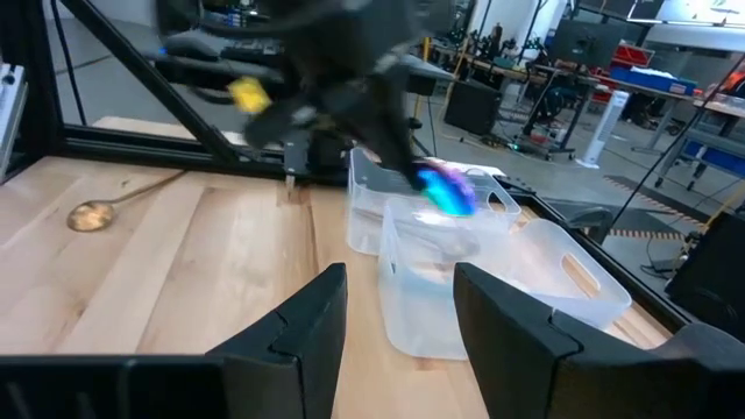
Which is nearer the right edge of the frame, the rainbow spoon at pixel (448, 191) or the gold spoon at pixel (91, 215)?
the rainbow spoon
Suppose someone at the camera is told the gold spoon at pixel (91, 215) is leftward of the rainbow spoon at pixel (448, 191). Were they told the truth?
yes
